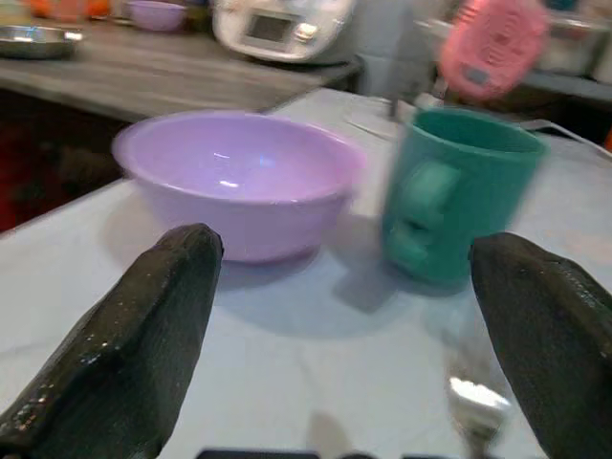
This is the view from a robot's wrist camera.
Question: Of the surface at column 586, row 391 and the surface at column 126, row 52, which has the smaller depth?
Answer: The surface at column 586, row 391

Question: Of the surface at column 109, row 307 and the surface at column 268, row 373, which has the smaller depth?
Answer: The surface at column 109, row 307

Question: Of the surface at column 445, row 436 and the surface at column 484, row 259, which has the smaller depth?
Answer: The surface at column 484, row 259

